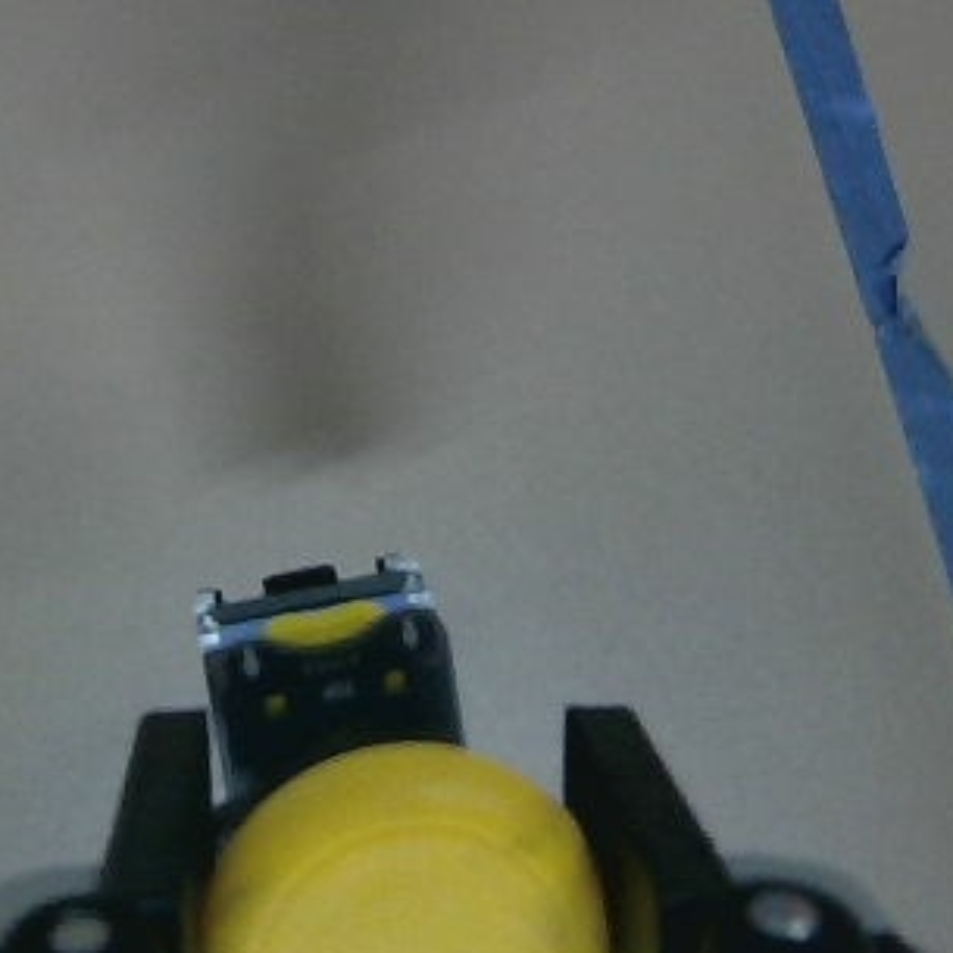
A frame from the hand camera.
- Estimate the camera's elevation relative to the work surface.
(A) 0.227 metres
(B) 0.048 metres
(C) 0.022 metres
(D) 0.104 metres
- (A)
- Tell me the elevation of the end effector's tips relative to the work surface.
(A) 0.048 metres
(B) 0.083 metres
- (B)
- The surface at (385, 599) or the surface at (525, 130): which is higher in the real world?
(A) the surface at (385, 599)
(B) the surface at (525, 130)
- (A)
